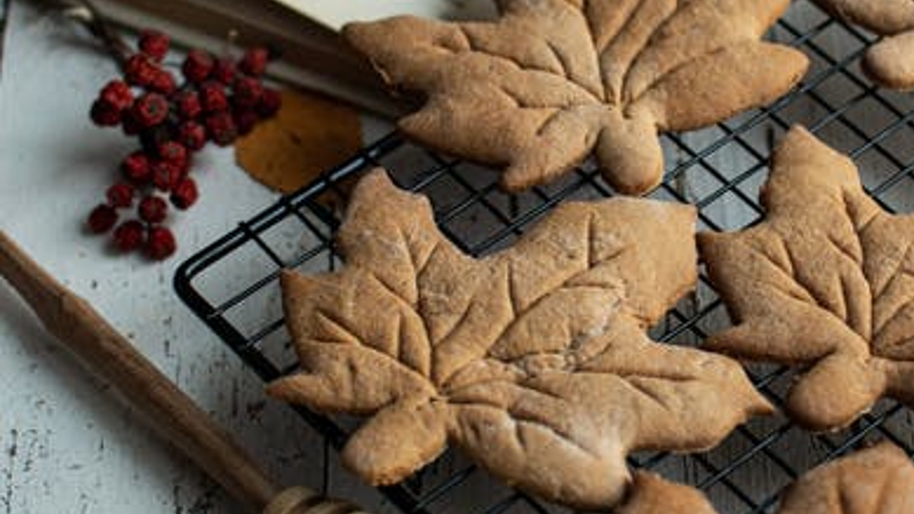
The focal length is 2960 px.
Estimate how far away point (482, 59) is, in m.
0.64
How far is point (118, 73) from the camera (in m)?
0.69
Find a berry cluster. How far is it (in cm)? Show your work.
Pixel: (172, 132)
Edge pixels: (111, 242), (217, 57)
Size in pixels = √((217 − 111)² + (242 − 57)²) = 213 px
Real size ≈ 4.8 cm
Depth = focal length × real size ÷ size in pixels = 2960 × 4.8 ÷ 213 = 66.7 cm
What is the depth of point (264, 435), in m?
0.61
